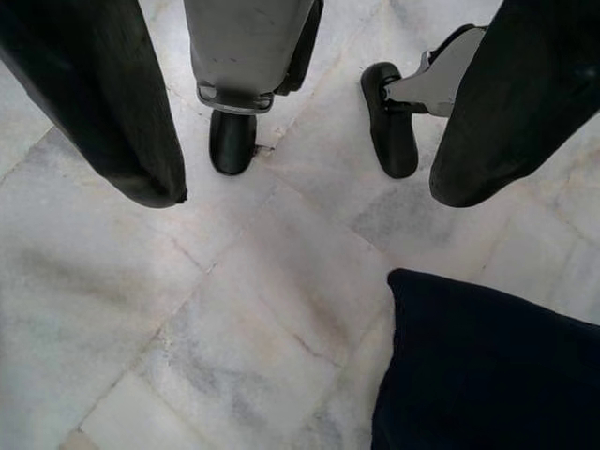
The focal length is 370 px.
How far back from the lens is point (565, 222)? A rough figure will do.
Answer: 685 mm
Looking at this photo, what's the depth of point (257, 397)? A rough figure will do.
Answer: 588 mm
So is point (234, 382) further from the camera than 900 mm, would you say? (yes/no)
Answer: no
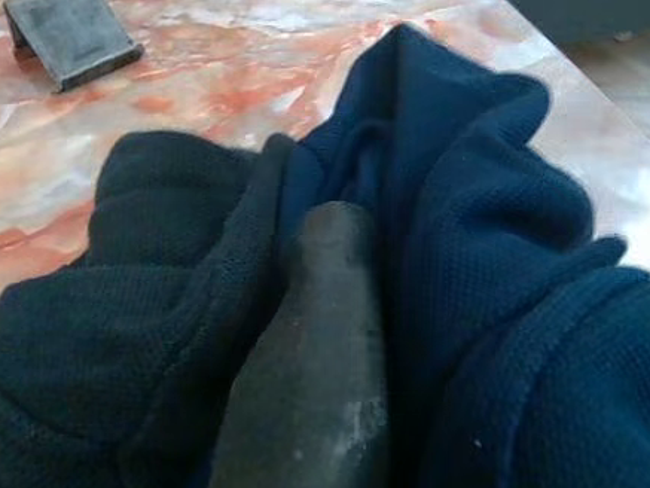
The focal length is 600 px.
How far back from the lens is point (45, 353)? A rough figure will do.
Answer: 91 mm
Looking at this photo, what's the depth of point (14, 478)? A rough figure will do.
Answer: 86 mm
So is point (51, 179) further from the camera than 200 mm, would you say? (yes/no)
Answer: yes
